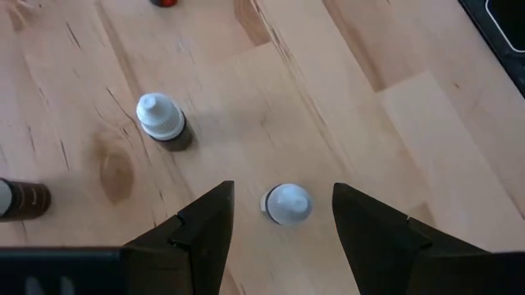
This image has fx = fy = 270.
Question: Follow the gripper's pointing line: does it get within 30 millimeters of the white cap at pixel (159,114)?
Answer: No

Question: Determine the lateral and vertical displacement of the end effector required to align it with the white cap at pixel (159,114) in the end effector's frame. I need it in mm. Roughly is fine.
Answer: Left: 51 millimeters, up: 33 millimeters

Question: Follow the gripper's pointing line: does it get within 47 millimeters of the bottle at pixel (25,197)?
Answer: No

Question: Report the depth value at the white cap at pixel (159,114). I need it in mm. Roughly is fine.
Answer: 104 millimeters

